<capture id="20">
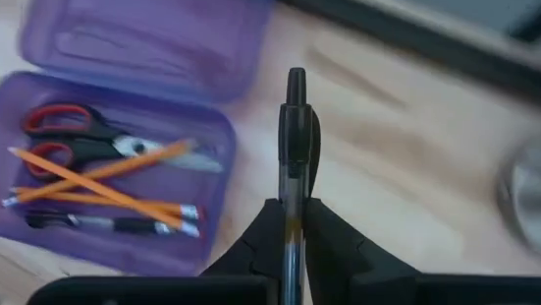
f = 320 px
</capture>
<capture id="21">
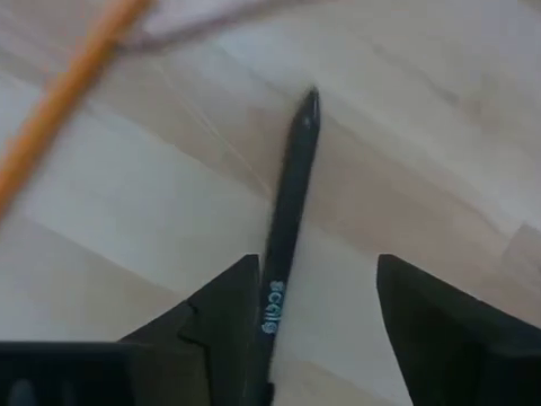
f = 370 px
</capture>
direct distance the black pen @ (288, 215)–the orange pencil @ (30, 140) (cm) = 8.5
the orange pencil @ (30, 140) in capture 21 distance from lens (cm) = 11.5
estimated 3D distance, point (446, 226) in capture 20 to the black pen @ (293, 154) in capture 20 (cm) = 21.4
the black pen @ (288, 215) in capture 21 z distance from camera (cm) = 12.4
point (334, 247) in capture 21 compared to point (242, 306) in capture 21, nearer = point (242, 306) in capture 21
